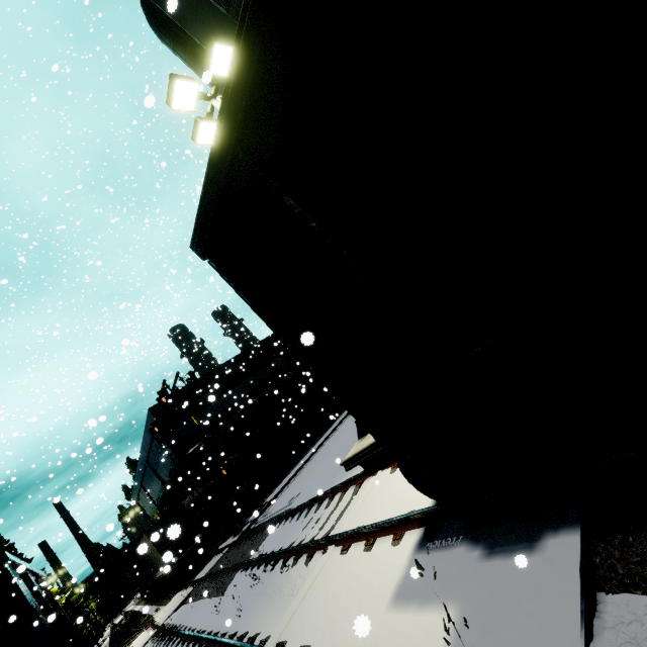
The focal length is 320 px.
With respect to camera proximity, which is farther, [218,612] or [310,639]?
[218,612]

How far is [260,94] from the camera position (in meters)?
2.88

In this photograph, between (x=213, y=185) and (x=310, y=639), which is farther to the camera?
(x=310, y=639)

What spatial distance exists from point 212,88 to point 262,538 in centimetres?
1637

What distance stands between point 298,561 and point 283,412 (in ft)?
73.6

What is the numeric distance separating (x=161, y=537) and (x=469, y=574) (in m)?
23.4

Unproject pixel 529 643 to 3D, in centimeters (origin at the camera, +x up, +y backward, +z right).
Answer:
(-226, -229, 146)

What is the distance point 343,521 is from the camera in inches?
295

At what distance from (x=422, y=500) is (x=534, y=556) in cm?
249

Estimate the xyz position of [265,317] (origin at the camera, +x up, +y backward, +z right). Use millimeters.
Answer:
(65, -3809, -684)

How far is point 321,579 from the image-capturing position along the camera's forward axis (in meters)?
5.73

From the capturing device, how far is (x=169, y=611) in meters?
17.1

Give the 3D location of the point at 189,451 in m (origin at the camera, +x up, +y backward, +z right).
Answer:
(-9.17, -23.19, -9.60)

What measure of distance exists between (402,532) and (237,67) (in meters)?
6.01

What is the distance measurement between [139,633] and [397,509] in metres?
24.6

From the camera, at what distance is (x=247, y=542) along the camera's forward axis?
626 inches

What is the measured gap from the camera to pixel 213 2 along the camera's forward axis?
8305 mm

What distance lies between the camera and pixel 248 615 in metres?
7.56

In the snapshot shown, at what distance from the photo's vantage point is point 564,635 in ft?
7.08

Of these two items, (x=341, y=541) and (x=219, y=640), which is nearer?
(x=341, y=541)

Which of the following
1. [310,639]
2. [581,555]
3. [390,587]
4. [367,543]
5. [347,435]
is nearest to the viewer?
[581,555]

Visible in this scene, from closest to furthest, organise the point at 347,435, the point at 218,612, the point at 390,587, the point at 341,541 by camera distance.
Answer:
the point at 390,587
the point at 341,541
the point at 218,612
the point at 347,435

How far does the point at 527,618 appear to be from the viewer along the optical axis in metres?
2.45
